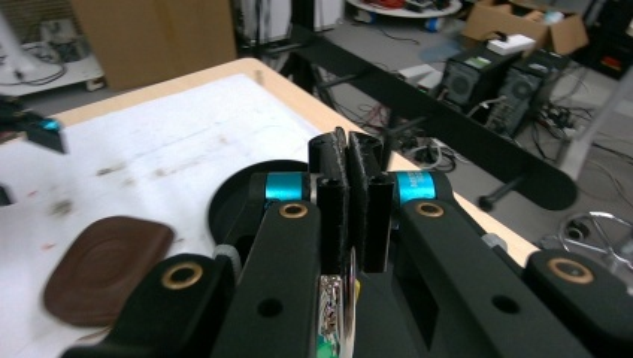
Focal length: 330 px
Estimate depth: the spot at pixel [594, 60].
85.0in

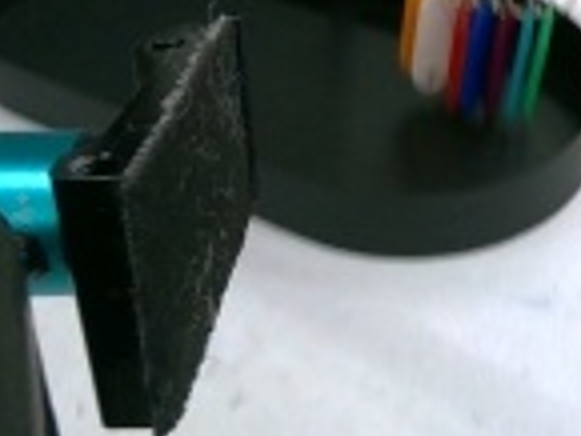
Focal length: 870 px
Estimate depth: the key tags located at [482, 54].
12.7in

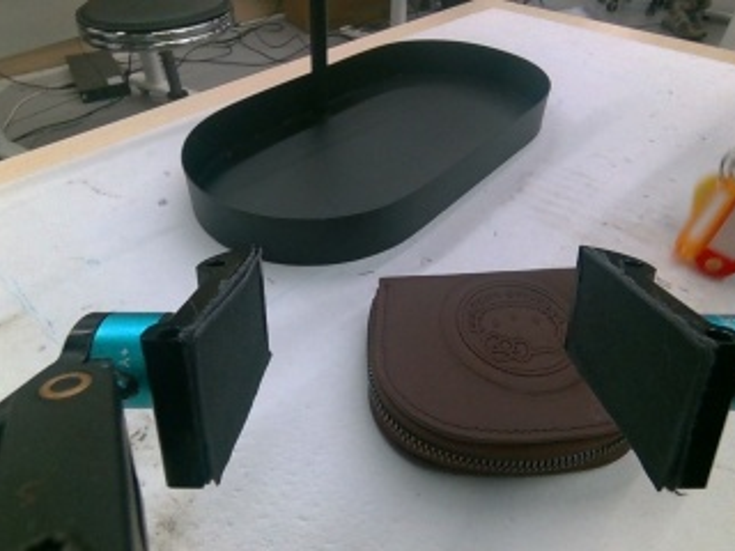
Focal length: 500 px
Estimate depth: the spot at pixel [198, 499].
6.7in

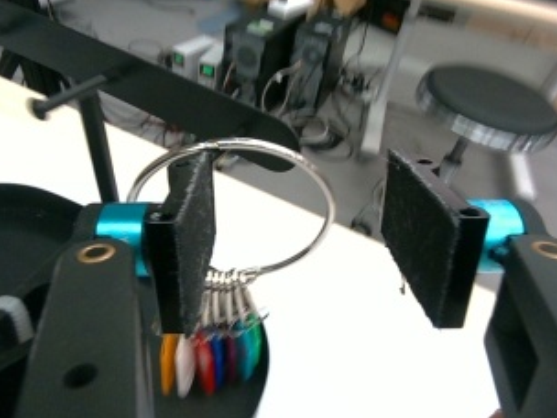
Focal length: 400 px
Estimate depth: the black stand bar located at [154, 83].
6.6in

